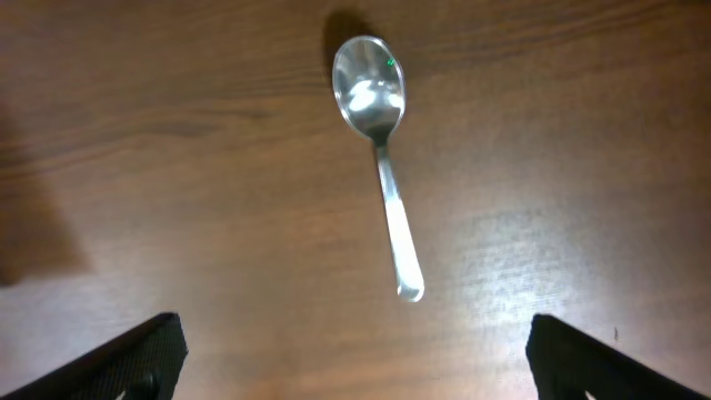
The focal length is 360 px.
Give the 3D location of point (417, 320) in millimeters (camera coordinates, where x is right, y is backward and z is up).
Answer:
(51, -285, -96)

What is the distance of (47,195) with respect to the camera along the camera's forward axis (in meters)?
0.280

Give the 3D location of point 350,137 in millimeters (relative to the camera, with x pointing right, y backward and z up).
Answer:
(-1, -243, 41)

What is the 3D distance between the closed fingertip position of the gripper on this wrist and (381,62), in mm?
169

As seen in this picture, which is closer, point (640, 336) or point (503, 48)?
point (503, 48)

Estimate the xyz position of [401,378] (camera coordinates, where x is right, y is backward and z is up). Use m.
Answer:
(0.042, -0.305, -0.153)

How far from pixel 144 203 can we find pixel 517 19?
0.937ft

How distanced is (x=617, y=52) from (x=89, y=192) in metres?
0.375

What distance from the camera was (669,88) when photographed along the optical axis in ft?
0.706

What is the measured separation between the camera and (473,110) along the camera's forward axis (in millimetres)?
230

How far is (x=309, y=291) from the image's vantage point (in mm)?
286

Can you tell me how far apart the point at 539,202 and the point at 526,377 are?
152 millimetres

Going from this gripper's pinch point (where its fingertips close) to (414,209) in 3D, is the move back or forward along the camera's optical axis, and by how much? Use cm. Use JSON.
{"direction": "forward", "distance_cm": 16.0}

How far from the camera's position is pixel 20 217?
0.289 meters

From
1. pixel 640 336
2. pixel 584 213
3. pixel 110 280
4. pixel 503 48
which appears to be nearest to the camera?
pixel 503 48

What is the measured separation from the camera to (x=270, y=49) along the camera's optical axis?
0.230 m

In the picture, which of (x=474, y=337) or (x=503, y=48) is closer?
(x=503, y=48)

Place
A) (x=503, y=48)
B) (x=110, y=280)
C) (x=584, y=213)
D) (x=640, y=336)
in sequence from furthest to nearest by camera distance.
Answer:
1. (x=110, y=280)
2. (x=640, y=336)
3. (x=584, y=213)
4. (x=503, y=48)

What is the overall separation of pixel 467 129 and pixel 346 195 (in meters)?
0.093

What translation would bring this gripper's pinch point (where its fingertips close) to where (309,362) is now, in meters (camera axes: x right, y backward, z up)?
(-0.037, -0.214, -0.106)

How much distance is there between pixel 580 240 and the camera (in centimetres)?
25.1

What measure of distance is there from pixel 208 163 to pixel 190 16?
0.316 ft

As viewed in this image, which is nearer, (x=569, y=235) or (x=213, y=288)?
(x=569, y=235)

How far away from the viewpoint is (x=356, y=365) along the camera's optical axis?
305 millimetres

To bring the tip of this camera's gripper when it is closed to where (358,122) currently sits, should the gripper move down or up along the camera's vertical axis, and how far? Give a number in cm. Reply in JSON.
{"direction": "up", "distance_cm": 8.4}

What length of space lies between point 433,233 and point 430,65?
11.5cm

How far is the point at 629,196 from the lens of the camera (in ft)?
0.781
